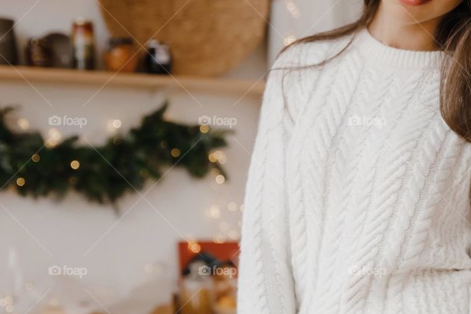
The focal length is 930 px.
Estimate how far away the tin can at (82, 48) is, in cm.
304.5
